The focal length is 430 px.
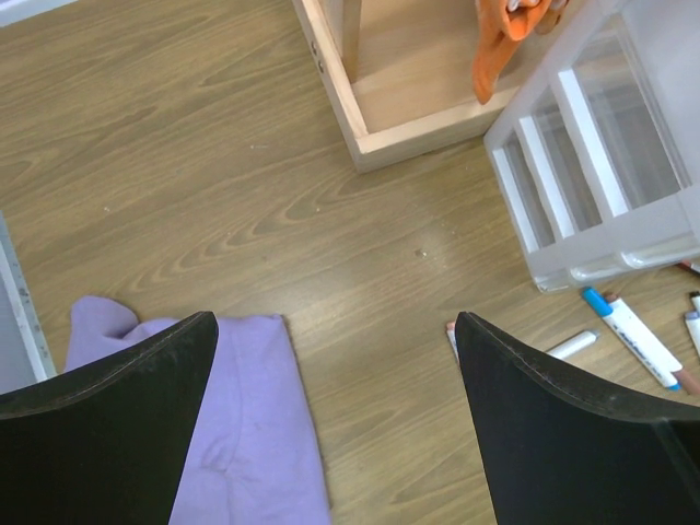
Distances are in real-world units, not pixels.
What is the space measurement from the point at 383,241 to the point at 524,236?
137mm

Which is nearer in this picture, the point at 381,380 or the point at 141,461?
the point at 141,461

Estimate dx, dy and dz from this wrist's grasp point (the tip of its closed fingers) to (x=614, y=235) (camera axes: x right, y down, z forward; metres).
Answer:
(0.183, -0.040, 0.137)

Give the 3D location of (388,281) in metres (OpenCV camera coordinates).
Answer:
(0.035, 0.013, 0.417)

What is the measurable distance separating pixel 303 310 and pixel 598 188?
0.868 ft

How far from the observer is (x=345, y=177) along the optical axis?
43.2 cm

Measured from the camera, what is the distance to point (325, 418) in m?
0.40

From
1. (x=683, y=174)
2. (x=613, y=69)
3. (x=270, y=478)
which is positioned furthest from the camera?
(x=270, y=478)

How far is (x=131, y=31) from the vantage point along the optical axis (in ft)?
1.48

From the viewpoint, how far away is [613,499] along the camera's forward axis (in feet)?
0.21

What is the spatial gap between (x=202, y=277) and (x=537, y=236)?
326 mm

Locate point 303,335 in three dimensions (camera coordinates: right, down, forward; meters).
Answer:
(-0.047, 0.064, 0.408)

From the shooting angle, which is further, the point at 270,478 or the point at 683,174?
the point at 270,478

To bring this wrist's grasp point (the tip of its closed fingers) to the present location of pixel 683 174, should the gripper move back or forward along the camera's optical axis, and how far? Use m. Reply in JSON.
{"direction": "forward", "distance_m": 0.080}

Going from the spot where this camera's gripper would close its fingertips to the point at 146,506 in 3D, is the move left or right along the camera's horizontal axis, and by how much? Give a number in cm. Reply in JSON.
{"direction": "left", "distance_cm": 4.3}

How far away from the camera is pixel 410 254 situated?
16.60 inches

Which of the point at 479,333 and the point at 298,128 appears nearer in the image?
the point at 479,333

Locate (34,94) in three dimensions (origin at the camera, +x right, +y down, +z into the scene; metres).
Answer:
(-0.329, -0.179, 0.438)

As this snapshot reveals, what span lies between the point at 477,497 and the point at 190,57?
1.710 feet

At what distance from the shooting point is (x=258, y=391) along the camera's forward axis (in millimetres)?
364

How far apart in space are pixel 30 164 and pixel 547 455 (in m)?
0.52

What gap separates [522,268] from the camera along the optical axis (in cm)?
42.2

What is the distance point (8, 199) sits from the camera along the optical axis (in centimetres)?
42.1

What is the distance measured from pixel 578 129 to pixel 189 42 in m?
0.39

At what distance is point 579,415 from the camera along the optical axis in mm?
69

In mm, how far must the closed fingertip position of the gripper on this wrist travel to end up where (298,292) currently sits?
269

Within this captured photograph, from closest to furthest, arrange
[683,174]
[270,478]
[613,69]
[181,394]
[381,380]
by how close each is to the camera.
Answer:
[181,394], [683,174], [613,69], [270,478], [381,380]
